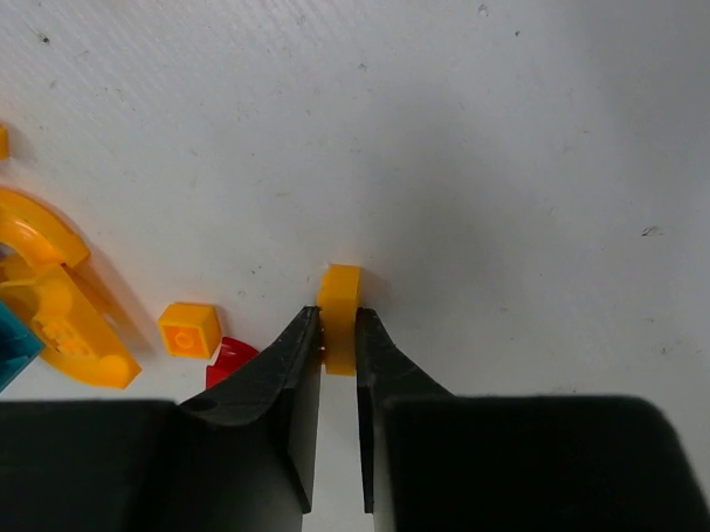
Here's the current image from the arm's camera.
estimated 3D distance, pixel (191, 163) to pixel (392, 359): 0.079 m.
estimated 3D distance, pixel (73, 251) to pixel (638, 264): 0.170 m.
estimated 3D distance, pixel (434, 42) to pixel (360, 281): 0.068 m.
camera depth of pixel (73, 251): 0.146 m.
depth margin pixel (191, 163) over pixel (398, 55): 0.023 m.
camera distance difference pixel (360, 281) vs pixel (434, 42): 0.037 m.
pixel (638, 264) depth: 0.126 m.
